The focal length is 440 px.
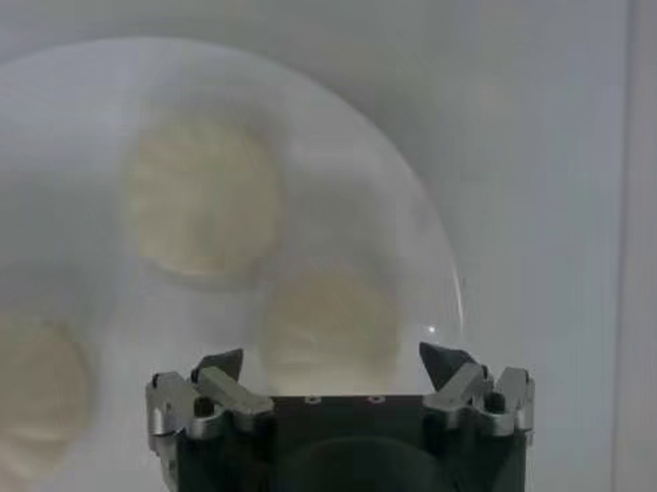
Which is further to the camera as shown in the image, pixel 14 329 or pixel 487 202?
pixel 487 202

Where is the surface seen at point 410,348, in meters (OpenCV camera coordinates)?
(0.049, 0.061, 0.265)

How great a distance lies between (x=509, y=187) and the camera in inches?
11.99

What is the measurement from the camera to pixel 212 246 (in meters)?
0.229

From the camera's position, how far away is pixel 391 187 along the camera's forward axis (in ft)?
0.830

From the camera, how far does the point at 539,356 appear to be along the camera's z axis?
0.312m

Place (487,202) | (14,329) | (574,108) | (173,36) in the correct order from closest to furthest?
(14,329)
(173,36)
(487,202)
(574,108)

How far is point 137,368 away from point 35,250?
7.4 centimetres

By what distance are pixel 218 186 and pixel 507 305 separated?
20.6 centimetres

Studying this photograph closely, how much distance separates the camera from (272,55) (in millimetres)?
248

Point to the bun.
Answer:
[328, 325]

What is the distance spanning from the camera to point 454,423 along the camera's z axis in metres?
0.150

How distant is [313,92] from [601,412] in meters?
0.312

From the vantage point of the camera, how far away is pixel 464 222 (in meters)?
0.291

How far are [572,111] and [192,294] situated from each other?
0.964ft

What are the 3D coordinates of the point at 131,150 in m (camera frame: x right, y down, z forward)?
(-0.096, -0.047, 0.212)

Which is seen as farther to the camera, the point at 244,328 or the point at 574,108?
the point at 574,108

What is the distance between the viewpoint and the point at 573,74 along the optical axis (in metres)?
0.327
